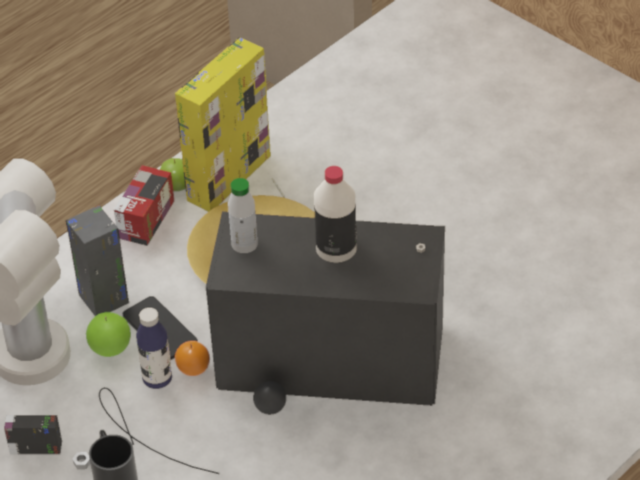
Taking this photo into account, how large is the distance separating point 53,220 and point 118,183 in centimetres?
19.8

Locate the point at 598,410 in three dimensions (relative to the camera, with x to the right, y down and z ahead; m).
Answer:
(0.468, 0.287, 3.283)

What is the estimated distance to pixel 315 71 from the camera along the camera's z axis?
12.831ft

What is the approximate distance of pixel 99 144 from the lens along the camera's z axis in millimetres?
5031

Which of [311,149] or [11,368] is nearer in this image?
[11,368]

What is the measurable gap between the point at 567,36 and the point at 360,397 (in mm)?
1019

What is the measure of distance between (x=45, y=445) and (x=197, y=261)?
19.05 inches

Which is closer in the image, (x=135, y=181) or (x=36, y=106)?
(x=135, y=181)

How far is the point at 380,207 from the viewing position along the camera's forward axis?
11.929 ft

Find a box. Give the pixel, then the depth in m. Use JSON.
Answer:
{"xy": [223, 123], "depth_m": 3.539}

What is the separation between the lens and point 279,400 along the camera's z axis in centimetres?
326.4

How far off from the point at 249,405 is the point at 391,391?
0.797 ft

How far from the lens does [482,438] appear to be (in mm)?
3249

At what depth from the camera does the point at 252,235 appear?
3.190 metres

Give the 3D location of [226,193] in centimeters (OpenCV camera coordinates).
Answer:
(-17.5, -8.7, 365.7)

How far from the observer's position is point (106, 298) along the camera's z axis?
11.293 feet

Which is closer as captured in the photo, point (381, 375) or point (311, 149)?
point (381, 375)

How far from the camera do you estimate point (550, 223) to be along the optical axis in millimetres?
3594
